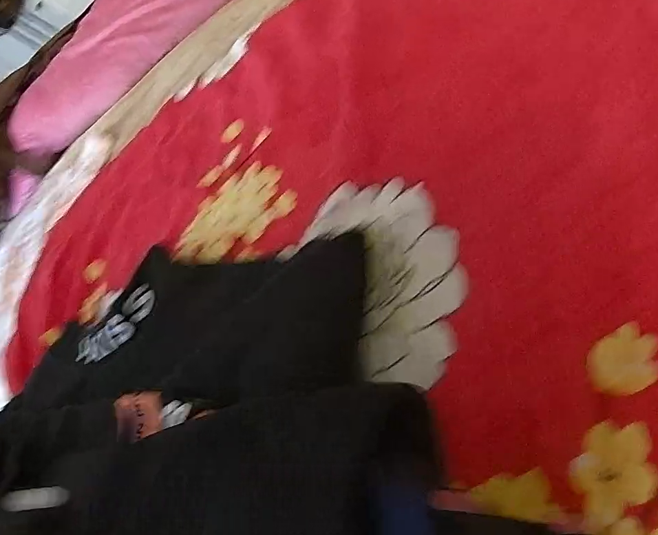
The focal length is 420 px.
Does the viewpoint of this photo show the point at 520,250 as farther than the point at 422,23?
No

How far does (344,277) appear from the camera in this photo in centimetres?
17.1

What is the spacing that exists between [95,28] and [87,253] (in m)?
0.538

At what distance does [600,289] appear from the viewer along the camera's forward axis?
0.395 feet

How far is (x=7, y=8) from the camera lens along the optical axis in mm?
1884

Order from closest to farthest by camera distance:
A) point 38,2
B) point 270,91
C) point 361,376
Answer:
point 361,376 → point 270,91 → point 38,2

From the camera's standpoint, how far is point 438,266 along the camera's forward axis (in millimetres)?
162

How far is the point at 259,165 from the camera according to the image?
26.3 cm

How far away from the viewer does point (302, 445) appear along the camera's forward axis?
0.317 ft

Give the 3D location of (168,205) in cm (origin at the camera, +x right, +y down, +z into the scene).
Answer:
(-12.5, -5.1, 31.5)

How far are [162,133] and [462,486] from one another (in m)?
0.391

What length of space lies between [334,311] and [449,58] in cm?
15.1

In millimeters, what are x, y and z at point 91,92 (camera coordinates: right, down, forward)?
(-426, -346, 656)

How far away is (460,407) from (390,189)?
0.102 meters

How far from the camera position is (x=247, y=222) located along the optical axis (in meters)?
0.244

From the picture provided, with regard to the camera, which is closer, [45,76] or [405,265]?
[405,265]

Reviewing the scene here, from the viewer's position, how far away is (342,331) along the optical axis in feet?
0.521
